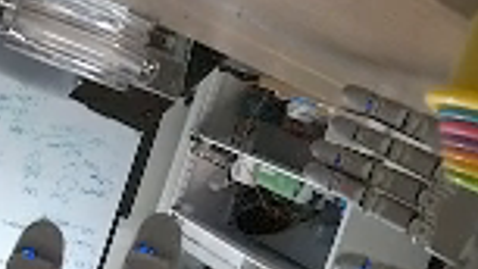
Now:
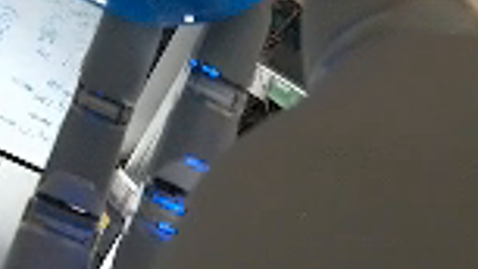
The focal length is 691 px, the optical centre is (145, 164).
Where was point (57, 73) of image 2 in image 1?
[44, 207]
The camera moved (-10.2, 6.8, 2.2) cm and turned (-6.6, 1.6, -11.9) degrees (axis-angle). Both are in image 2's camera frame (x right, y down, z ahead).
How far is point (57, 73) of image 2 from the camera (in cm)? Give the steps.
Same point in image 1: (44, 207)
Lens distortion: small, but non-square pixels can throw off triangulation
Depth by eye ≈ 241.4 cm
